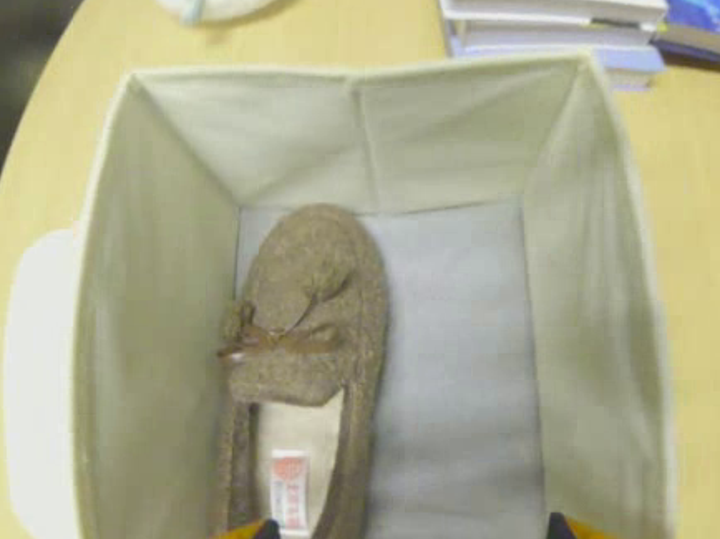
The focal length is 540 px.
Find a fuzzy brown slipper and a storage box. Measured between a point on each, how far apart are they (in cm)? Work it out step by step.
Fuzzy brown slipper: at (304, 335), depth ~ 26.1 cm
Storage box: at (465, 150), depth ~ 25.0 cm
Offset in the image plane ~ 13.0 cm
Depth offset = 26.1 - 25.0 = 1.1 cm
Distance = sqrt(offset in the image plane**2 + depth offset**2) = sqrt(13.0**2 + 1.1**2) = 13.0 cm
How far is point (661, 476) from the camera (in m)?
0.153
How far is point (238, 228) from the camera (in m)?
0.317
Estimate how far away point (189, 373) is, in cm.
23.9
